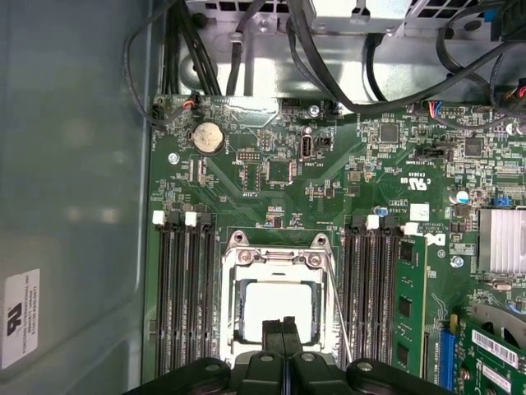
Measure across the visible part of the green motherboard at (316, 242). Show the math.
Physical span ~ 22.4 cm
Edge pixels: (148, 237), (478, 248)
Span in pixels = sqrt((478 - 148)**2 + (248 - 237)**2) = 330 px
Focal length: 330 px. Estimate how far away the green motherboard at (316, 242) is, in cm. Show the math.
Depth = focal length * physical span / span in pixels = 330 * 22.4 / 330 = 22.4 cm
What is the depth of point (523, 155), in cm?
22.0
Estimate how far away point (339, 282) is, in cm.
21.8
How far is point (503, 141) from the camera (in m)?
0.221
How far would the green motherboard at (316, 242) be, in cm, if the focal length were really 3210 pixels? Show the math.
Depth = focal length * physical span / span in pixels = 3210 * 22.4 / 330 = 217.9 cm
